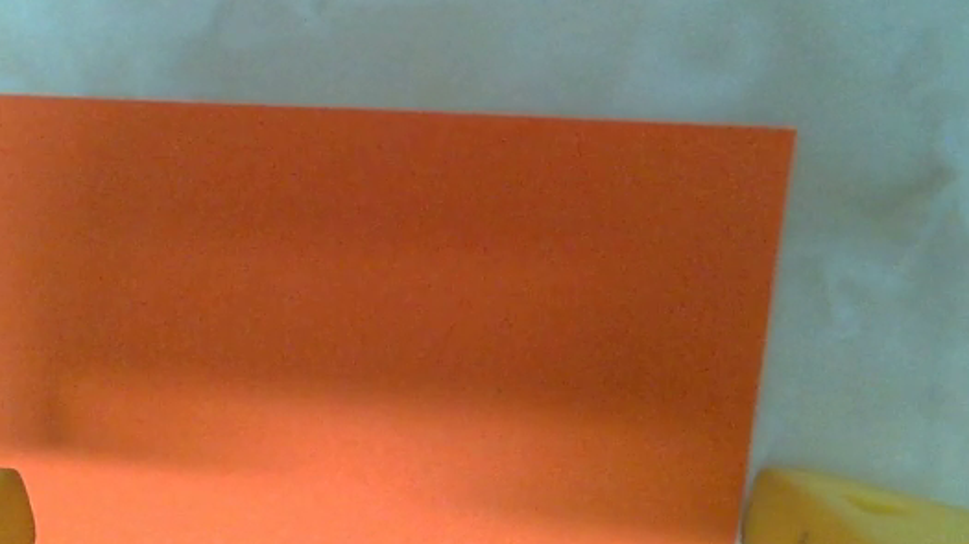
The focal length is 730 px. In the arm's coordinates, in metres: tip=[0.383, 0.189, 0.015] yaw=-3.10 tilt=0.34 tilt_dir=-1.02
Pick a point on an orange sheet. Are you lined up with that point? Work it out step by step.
Orange sheet: pixel (370, 390)
Spot straight below the gripper: (395, 486)
Gap right in the picture ≈ -0.003 m
Gap up in the picture ≈ 0.013 m
Picture right, in the arm's axes = (cos(yaw), sin(yaw)) = (cos(-3.10), sin(-3.10)) = (-0.999, -0.042)
Picture up, in the arm's axes = (-sin(yaw), cos(yaw)) = (0.042, -0.999)
Move = gap right × picture right + gap up × picture up = -0.003 × (-0.999, -0.042) + 0.013 × (0.042, -0.999) = (0.004, -0.013) m
New position = tip + move = (0.383, 0.189) + (0.004, -0.013) = (0.387, 0.176) m
Distance to move = √(0.004² + (-0.013)²) = 0.014 m
Lined up (within 0.02 m)? 0.014 < 0.02, so yes
